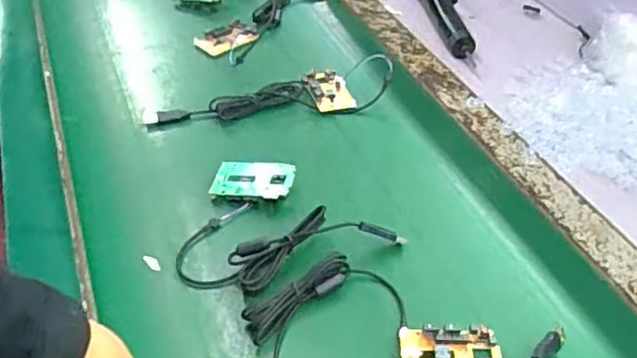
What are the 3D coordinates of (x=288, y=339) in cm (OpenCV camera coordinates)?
(-2.2, 12.5, 47.0)

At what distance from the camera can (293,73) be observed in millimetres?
752

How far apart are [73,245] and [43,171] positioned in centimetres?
12.2

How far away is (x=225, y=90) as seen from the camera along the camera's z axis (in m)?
0.725

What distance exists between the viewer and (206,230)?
56.6 centimetres

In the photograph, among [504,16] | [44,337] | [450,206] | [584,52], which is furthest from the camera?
[504,16]

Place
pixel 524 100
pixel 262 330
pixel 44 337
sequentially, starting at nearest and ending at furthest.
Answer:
1. pixel 44 337
2. pixel 262 330
3. pixel 524 100

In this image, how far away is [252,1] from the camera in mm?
923

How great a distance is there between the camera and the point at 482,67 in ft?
2.608

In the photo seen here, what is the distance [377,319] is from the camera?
48.0cm

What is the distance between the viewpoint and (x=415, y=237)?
560 millimetres

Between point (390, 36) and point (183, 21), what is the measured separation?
30.8 cm

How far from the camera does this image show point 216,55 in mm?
819

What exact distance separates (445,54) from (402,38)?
2.71 inches

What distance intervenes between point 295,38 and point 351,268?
43.1 cm

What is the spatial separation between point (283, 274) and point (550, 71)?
494 millimetres

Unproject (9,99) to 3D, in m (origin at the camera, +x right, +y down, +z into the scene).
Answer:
(-0.355, -0.093, 0.743)

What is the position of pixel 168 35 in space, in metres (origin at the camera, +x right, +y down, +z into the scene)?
(-0.213, -0.207, 0.888)

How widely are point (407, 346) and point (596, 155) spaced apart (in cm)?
33.3

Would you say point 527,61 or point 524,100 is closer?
point 524,100

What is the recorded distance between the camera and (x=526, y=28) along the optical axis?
0.870m

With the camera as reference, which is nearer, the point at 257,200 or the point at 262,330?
the point at 262,330

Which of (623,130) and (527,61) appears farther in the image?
(527,61)
